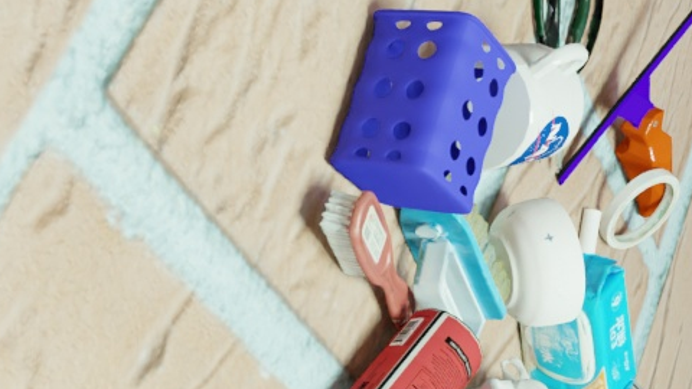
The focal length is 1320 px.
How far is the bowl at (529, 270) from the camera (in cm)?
106.1
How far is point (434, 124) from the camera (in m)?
0.854
